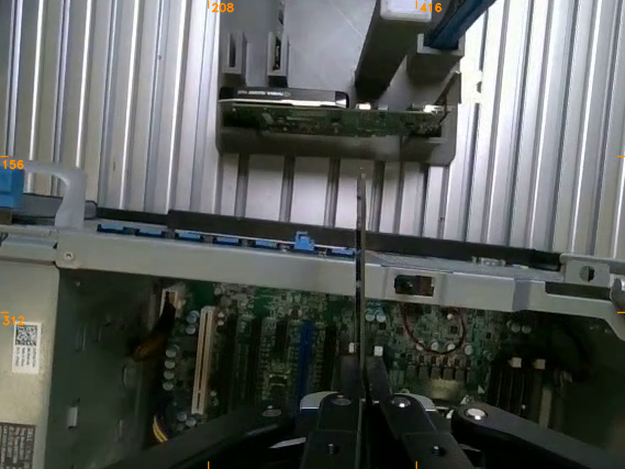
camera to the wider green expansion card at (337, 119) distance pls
31.5 cm
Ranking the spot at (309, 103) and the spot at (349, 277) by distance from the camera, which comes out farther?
the spot at (309, 103)
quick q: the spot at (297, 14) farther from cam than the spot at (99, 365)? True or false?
true
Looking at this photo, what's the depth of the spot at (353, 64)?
36.8 cm
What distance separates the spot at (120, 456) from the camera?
31.5 cm
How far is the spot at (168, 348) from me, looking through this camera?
35.7 cm
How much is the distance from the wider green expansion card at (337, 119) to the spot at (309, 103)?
2.8 cm
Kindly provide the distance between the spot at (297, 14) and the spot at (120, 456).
37.5 cm
